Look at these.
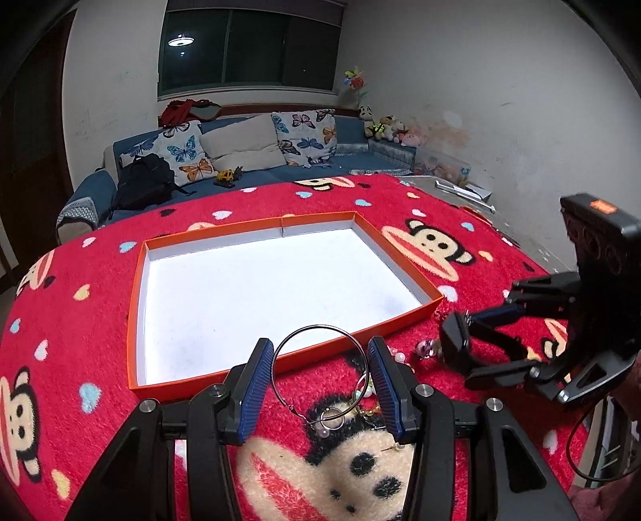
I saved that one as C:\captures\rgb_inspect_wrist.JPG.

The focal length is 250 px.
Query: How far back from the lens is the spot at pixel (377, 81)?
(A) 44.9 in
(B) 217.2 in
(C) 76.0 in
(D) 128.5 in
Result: C
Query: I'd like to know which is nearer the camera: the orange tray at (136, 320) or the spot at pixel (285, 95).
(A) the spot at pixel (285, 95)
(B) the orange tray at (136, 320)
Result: B
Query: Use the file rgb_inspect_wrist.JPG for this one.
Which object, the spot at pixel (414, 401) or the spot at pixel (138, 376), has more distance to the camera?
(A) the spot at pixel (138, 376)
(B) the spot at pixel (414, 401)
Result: A
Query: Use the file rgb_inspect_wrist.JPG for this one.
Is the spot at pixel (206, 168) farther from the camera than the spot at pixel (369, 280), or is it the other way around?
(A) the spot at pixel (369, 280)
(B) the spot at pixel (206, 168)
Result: B
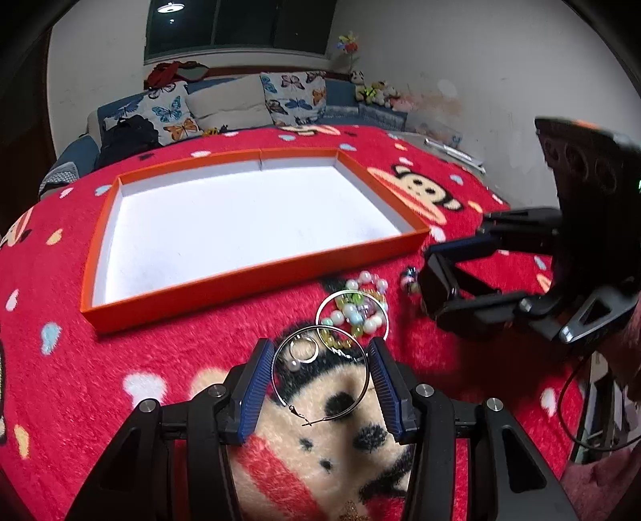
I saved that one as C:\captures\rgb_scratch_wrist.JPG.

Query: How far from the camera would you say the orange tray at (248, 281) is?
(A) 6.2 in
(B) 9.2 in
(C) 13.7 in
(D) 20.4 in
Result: A
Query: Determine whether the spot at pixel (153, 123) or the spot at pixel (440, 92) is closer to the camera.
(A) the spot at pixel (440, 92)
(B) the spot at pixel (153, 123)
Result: B
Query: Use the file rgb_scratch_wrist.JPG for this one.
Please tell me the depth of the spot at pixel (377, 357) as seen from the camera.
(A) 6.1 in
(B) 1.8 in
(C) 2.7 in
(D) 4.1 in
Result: D
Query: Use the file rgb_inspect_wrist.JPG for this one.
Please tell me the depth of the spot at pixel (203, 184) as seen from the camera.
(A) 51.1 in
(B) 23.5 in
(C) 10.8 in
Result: A
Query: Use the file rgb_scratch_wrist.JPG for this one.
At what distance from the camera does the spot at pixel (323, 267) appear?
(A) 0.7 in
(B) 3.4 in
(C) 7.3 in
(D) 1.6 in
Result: C
